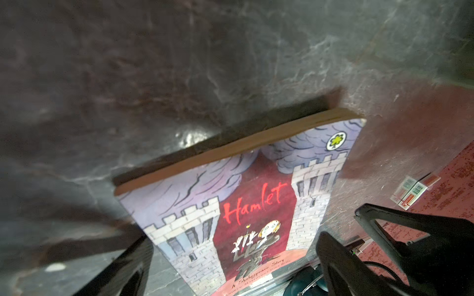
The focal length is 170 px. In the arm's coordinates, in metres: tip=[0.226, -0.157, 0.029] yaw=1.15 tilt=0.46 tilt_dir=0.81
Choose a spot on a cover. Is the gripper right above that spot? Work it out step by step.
Cover: at (231, 218)
Spot straight below the gripper: (223, 220)
Error right in the picture: about 0.005 m
Error up in the picture: about -0.001 m
Picture right, in the arm's axes = (cos(yaw), sin(yaw)) = (cos(1.15), sin(1.15)) = (0.408, 0.913)
Picture up, in the arm's axes = (-sin(yaw), cos(yaw)) = (-0.913, 0.408)
Move = error right * picture right + error up * picture up = 0.005 * (0.408, 0.913) + (-0.001) * (-0.913, 0.408) = (0.003, 0.004) m
New position = tip + move = (0.226, -0.157) + (0.003, 0.004) = (0.229, -0.153) m
Length of the move = sqrt(0.003^2 + 0.004^2) = 0.005 m
Lined up (within 0.02 m)? 0.005 < 0.02, so yes
